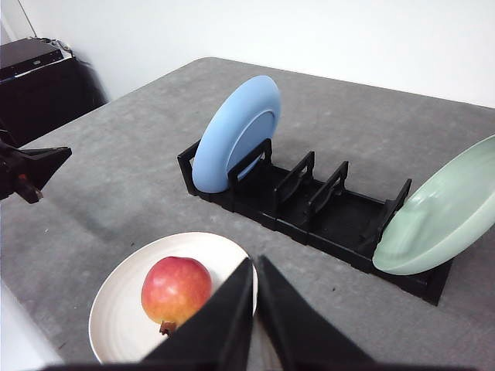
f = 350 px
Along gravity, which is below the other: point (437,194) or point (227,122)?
point (437,194)
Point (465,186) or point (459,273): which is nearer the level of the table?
point (459,273)
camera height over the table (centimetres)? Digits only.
38.3
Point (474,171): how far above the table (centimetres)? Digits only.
9.3
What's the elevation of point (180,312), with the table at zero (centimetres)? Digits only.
5.6
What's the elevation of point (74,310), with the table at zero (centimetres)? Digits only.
0.0
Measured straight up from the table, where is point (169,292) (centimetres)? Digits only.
7.5
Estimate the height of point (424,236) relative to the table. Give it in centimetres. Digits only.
2.9
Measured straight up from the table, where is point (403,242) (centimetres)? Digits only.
2.6
